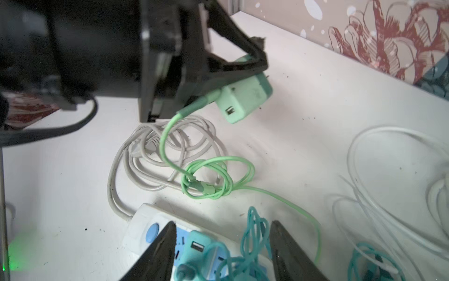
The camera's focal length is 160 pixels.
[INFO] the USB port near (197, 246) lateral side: left
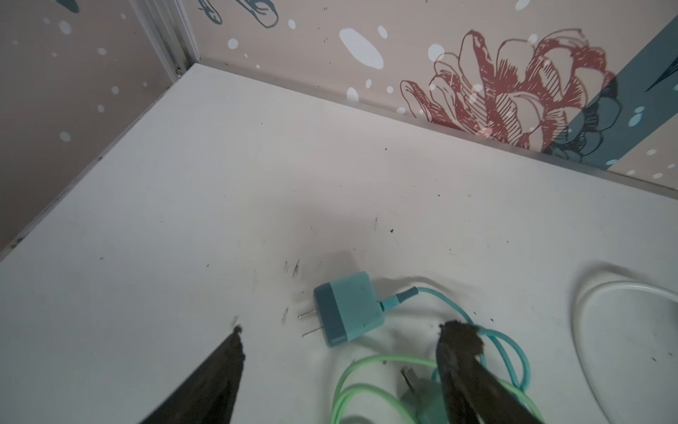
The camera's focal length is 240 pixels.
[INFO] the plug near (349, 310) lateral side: right
